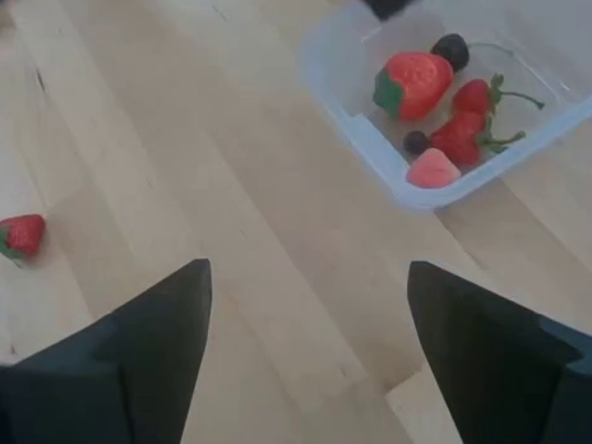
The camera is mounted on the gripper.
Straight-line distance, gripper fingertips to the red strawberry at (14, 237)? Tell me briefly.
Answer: Around 287 mm, I'd say.
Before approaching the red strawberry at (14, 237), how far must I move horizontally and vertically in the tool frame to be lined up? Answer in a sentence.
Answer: To center the red strawberry at (14, 237) on the tool axis, the gripper moves 209 mm to the left and 69 mm down.
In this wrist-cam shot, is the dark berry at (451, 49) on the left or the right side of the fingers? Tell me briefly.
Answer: Right, that's it.
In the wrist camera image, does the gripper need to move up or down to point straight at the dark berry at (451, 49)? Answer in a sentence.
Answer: It has to go up to point at the dark berry at (451, 49).
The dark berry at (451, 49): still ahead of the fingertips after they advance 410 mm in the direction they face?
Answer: no
